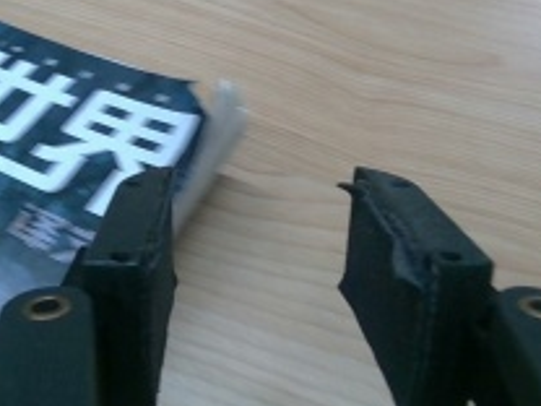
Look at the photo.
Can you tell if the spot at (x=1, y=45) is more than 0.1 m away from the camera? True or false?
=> True
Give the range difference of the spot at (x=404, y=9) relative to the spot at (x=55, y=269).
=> About 0.127 m
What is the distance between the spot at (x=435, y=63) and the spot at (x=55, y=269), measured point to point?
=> About 0.176 m
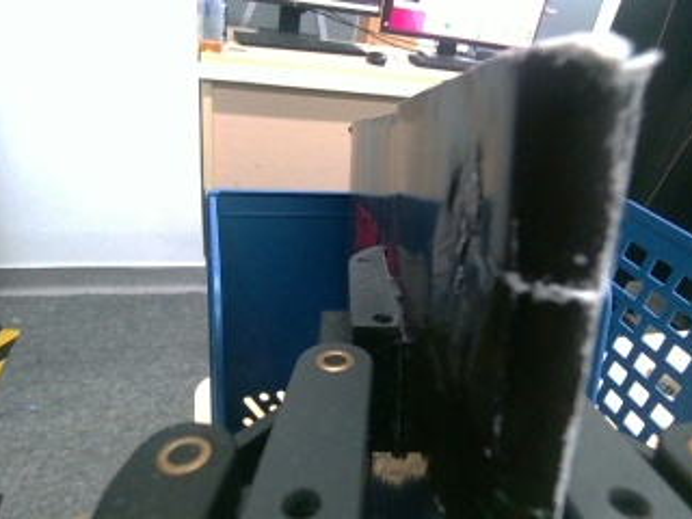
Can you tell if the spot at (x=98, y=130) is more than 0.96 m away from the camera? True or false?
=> True
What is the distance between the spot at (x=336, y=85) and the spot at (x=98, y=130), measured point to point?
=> About 0.672 m
